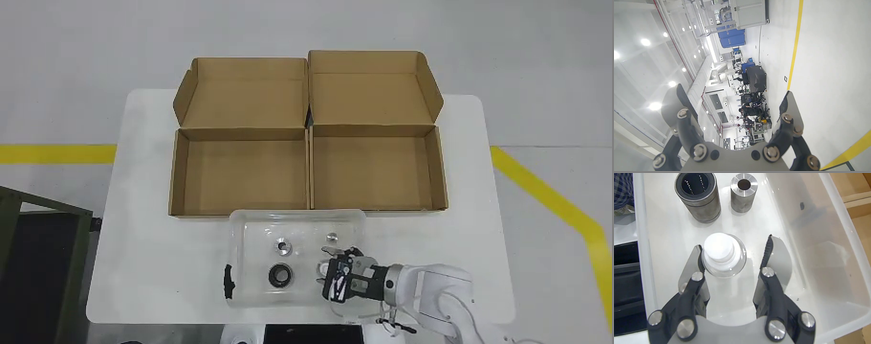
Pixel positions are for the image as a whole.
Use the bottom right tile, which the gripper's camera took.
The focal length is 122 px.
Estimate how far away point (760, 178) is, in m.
0.23
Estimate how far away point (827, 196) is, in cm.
11.7
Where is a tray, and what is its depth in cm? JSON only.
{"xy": [832, 223], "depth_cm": 12.0}
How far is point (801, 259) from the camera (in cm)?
19.1
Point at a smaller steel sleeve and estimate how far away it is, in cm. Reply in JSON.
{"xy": [743, 192], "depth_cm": 16.6}
